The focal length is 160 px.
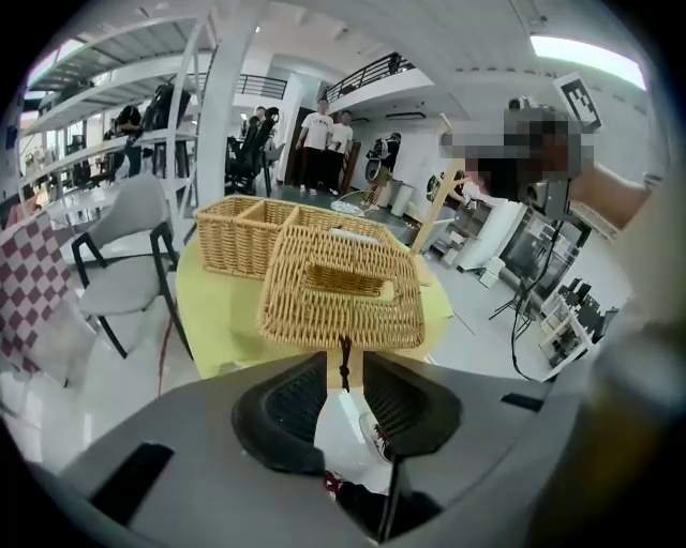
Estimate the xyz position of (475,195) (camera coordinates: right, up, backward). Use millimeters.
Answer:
(2365, 1405, -2285)

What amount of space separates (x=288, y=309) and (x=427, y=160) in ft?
13.67

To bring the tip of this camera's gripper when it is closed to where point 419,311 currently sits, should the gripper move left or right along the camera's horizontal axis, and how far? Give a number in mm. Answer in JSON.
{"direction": "right", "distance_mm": 83}

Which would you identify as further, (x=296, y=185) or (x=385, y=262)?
(x=296, y=185)

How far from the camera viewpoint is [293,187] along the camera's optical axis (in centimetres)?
305.5

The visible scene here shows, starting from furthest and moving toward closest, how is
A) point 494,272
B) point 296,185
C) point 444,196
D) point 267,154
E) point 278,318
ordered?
1. point 296,185
2. point 494,272
3. point 267,154
4. point 444,196
5. point 278,318

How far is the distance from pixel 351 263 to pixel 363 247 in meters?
0.03

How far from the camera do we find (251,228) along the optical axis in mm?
181

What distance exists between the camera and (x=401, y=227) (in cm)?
279.9

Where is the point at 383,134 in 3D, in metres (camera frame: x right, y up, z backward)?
(1.097, 3.924, -3.676)

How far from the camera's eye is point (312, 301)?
0.16 m

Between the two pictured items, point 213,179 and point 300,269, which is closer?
point 300,269

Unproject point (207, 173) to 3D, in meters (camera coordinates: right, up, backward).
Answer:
(-1.221, 0.887, -1.051)

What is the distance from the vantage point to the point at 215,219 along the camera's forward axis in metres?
0.17

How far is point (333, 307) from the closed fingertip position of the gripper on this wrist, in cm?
5.7

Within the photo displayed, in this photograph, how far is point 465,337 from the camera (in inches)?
51.14

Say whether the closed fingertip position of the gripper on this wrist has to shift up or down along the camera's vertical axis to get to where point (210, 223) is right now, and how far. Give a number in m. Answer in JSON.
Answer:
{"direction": "up", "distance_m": 0.117}

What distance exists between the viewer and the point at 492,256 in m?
3.15

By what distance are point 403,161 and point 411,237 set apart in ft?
6.77

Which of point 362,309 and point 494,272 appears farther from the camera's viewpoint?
point 494,272

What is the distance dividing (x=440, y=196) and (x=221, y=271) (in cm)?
43.5

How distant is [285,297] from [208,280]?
0.507ft

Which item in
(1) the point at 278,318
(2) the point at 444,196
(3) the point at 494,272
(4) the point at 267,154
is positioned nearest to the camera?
(1) the point at 278,318

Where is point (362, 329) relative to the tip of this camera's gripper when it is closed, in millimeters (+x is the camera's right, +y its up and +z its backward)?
(11, -4, -50)

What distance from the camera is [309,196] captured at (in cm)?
273.5

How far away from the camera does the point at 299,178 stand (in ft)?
11.03

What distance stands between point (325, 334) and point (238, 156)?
256.8 centimetres
